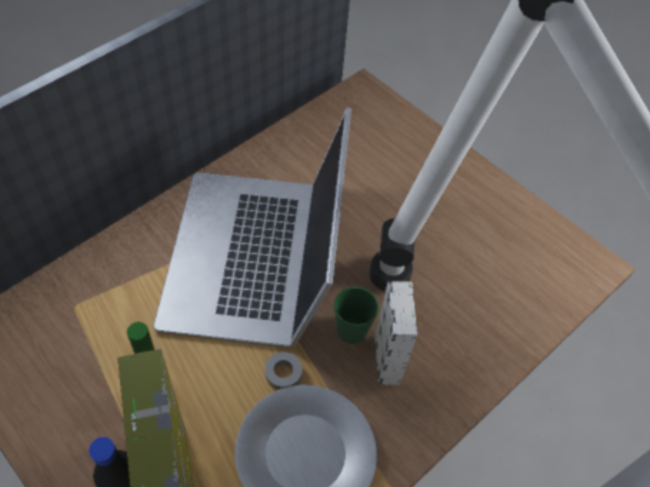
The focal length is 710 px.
The direct distance between the surface at <447, 354> and the bottle located at <112, 476> works out to 578 mm.
Seen from the camera, the plate located at <306, 454> lies at a depth of 1071 mm.
The distance from the camera to the bottle located at <112, 476> is 868 mm.
The image puts the surface at <565, 200> at a depth of 2603 mm.
Between the surface at <545, 386> and the cup located at <355, 312>, the one that lies farther from the camera is the surface at <545, 386>.
Depth comparison of the surface at <259, 419> and the surface at <300, 200>: the farther is the surface at <300, 200>.
The plate located at <306, 454> lies at a distance from the surface at <477, 222> of about 556 mm.
